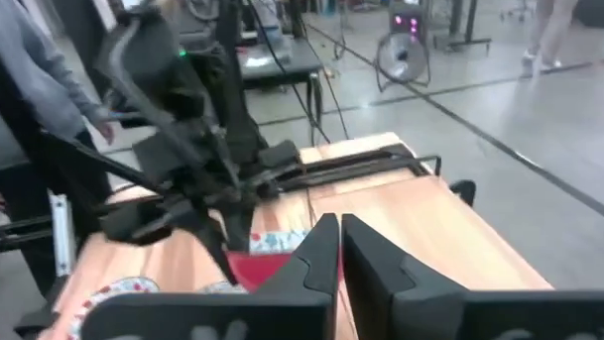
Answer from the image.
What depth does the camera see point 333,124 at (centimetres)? 284.5 cm.
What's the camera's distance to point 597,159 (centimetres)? 206.7 cm.
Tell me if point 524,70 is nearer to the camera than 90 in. No.
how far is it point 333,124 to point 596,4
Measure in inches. 150.7 in.
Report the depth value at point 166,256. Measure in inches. 23.9 in.
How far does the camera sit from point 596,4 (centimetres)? 386.1 cm.
